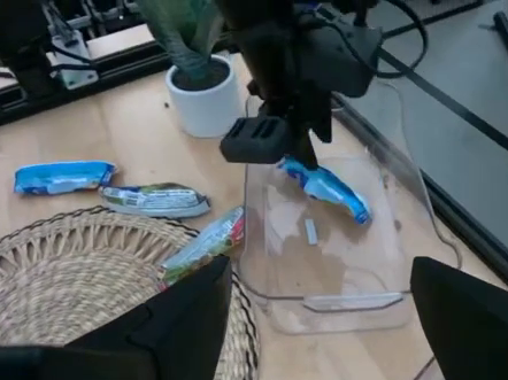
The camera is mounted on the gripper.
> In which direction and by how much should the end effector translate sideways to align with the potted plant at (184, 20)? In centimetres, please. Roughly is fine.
Looks like 12 centimetres left.
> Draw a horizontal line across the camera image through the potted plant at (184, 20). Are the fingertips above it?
No.
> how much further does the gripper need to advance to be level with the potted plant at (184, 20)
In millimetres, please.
Roughly 337 millimetres.
